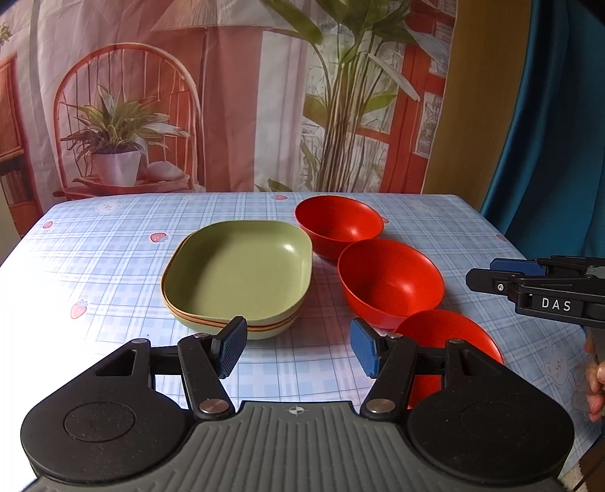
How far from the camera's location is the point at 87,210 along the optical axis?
406mm

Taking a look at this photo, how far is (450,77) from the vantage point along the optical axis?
436 millimetres

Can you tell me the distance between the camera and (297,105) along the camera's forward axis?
0.49 meters

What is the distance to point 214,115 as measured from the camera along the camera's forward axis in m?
0.48

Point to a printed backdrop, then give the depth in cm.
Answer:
[227,95], 46.0 cm

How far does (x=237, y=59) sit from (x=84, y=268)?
16.66 inches

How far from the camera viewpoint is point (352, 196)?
51.3cm

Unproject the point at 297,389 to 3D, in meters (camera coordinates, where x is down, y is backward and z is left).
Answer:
(0.108, -0.211, -0.001)

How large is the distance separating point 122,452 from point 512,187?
80.7 centimetres

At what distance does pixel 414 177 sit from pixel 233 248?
0.44 metres

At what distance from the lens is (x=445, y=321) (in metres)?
0.22

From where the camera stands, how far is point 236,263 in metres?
0.31

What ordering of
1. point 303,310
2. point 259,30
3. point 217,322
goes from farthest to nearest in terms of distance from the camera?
point 259,30 > point 303,310 > point 217,322

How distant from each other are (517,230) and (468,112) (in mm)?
285

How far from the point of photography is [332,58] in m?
0.43

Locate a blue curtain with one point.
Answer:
[548,133]

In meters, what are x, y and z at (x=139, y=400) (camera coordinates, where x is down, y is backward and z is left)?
(0.036, -0.055, 0.039)

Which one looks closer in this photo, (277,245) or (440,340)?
(440,340)
